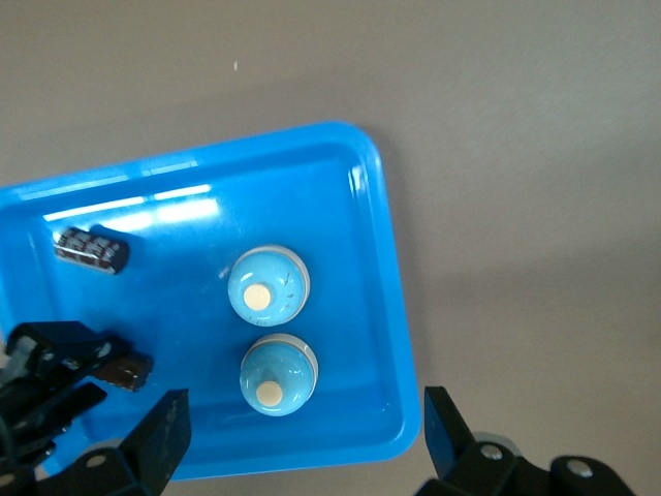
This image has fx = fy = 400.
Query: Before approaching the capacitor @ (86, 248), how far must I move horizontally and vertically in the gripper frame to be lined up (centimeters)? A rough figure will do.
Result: To line the gripper up with the capacitor @ (86, 248) in its own frame, it should move 18 centimeters to the left and 4 centimeters up.
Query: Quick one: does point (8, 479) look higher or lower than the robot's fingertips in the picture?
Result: In the picture, point (8, 479) appears lower than the robot's fingertips.
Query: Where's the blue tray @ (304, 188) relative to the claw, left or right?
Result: Pretty sure it's left.
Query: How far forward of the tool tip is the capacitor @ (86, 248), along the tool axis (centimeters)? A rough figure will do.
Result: 16 centimeters forward.
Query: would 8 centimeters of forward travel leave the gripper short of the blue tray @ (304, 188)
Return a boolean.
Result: True
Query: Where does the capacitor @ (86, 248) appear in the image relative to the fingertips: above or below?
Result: In the image, the capacitor @ (86, 248) is above the fingertips.
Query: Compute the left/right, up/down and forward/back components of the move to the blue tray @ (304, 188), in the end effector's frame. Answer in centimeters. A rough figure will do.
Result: Go 1 centimeter to the left, 9 centimeters up and 17 centimeters forward.
